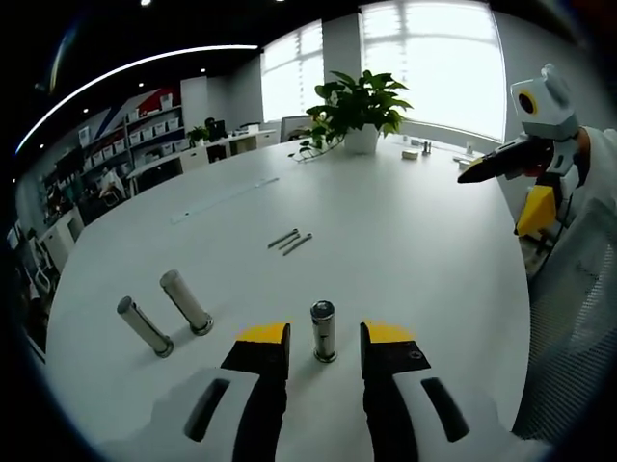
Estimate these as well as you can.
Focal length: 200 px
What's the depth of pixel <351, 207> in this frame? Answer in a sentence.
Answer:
That's 0.36 m.
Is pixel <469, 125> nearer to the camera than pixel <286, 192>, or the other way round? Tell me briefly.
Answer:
Closer: pixel <286, 192>
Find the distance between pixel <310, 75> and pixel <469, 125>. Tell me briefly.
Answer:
Around 2.50 m, point to point.
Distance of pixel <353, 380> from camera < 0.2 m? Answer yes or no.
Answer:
Yes
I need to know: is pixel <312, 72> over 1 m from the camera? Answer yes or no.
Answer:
Yes
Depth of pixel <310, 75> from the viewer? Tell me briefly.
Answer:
2.57 m, roughly.
